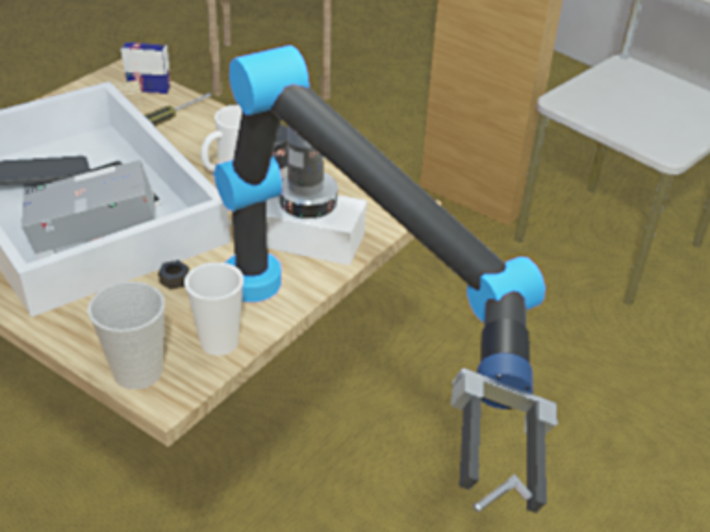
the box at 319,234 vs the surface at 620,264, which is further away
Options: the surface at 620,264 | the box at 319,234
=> the surface at 620,264
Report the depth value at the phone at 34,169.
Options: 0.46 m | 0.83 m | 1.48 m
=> 1.48 m
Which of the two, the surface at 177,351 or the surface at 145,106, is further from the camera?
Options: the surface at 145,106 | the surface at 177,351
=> the surface at 145,106
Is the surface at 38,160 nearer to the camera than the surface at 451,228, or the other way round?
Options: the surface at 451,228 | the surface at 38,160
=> the surface at 451,228
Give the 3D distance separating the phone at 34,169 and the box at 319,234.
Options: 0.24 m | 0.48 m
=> 0.48 m
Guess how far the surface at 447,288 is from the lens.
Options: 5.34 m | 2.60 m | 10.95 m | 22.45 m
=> 2.60 m
